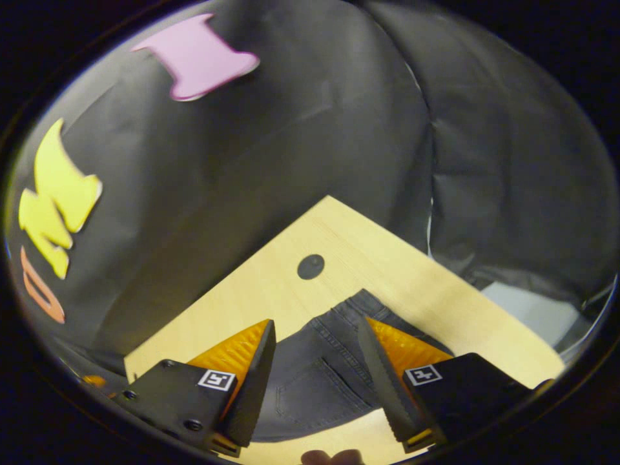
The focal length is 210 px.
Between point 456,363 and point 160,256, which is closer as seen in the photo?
point 456,363

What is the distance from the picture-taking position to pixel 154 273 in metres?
0.362

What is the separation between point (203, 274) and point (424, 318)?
18.08 inches

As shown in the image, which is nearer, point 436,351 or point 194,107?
point 436,351

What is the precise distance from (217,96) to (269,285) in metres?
0.415

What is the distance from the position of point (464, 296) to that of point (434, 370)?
7.46 inches

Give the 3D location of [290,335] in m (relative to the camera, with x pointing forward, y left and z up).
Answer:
(0.271, 0.029, -0.172)

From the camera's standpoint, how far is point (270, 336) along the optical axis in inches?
4.78

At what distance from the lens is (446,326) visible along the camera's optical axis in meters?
0.178

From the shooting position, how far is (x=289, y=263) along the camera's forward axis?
0.392 meters

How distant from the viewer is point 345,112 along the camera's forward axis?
39.1cm

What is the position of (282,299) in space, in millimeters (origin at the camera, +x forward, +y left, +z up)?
(338, 48, -130)

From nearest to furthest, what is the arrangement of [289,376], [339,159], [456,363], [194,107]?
[456,363]
[289,376]
[194,107]
[339,159]

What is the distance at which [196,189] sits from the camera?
34.0 cm

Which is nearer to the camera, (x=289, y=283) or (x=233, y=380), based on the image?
(x=233, y=380)

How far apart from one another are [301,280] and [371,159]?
0.361 metres

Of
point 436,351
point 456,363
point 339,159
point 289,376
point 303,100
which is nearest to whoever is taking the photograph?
point 456,363

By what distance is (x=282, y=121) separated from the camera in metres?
0.356

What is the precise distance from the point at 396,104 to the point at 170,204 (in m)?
0.567

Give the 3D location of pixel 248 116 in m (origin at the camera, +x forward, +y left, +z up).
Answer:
(0.317, 0.115, 0.245)

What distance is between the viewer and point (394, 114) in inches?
15.93

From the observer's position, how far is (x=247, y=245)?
1.540ft

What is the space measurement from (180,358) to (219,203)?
431 mm
